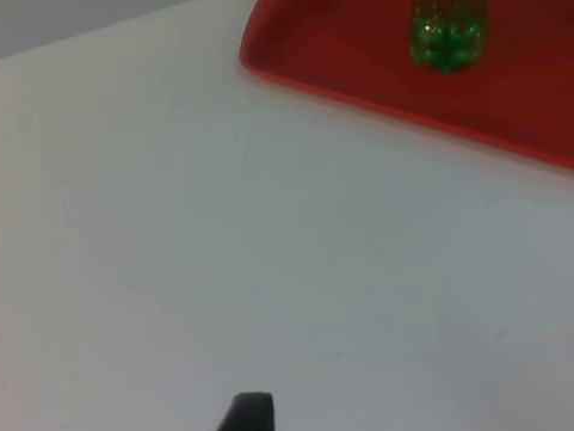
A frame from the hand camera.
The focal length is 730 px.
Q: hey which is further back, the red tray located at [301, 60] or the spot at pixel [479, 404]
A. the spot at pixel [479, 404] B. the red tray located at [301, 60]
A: B
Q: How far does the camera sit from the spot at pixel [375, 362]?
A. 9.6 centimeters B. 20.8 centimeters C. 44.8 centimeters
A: C
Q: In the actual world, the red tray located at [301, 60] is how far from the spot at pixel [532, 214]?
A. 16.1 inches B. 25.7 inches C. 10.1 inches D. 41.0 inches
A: C
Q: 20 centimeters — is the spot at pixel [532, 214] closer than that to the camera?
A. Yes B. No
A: B
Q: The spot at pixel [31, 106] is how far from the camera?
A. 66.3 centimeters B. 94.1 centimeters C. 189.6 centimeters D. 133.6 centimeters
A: A
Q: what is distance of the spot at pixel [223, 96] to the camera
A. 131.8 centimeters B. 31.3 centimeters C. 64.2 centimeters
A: C
